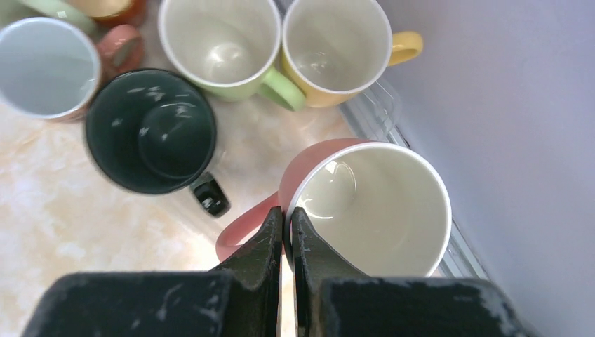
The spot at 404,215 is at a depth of 17 centimeters.
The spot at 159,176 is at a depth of 28 centimeters.
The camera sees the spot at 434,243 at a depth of 15 centimeters.
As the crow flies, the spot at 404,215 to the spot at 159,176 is 22 centimeters.
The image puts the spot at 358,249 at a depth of 18 centimeters.
